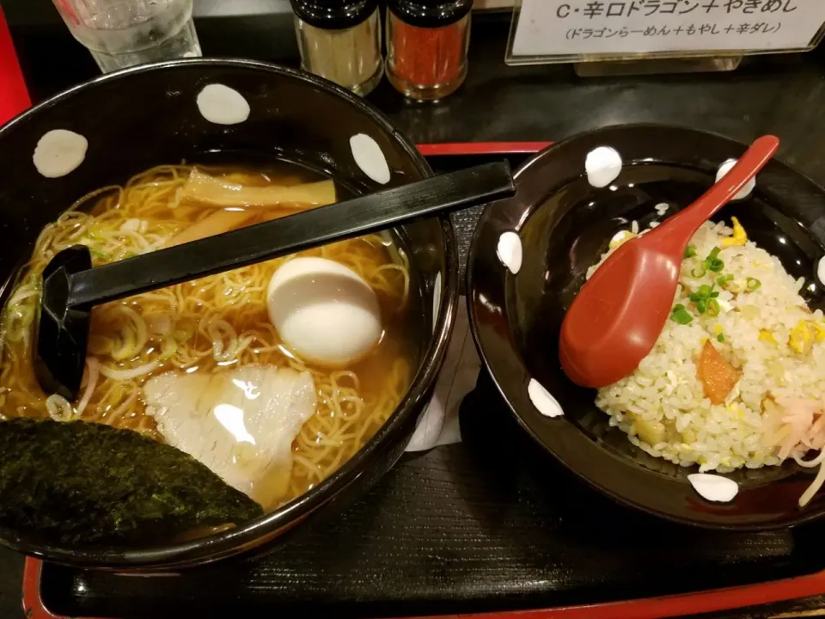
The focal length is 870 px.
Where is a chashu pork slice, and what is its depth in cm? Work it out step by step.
Position in the image: (236, 422)
Edge pixels: (143, 391), (293, 439)
Span in pixels = √((293 - 143)² + (439 - 391)²) = 157 px
Real span ≈ 7.0 cm
Depth = focal length × real span / span in pixels = 870 × 7.0 / 157 = 38.8 cm
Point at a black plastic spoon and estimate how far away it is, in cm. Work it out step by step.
Position in the image: (229, 254)
Edge pixels: (39, 323), (507, 165)
Span in pixels = √((507 - 39)² + (323 - 165)²) = 494 px
Real span ≈ 20.4 cm
Depth = focal length × real span / span in pixels = 870 × 20.4 / 494 = 35.9 cm
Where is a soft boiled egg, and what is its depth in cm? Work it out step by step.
Position in the image: (324, 311)
Edge pixels: (274, 272), (371, 349)
Span in pixels = √((371 - 274)² + (349 - 272)²) = 124 px
Real span ≈ 5.8 cm
Depth = focal length × real span / span in pixels = 870 × 5.8 / 124 = 40.7 cm
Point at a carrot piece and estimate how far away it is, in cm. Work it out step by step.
Position in the image: (716, 374)
Edge pixels: (706, 341), (724, 402)
Span in pixels = √((724 - 706)² + (402 - 341)²) = 64 px
Real span ≈ 3.1 cm
Depth = focal length × real span / span in pixels = 870 × 3.1 / 64 = 42.1 cm
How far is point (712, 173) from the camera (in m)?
0.449
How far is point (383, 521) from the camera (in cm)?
40.0
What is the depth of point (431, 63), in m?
0.501
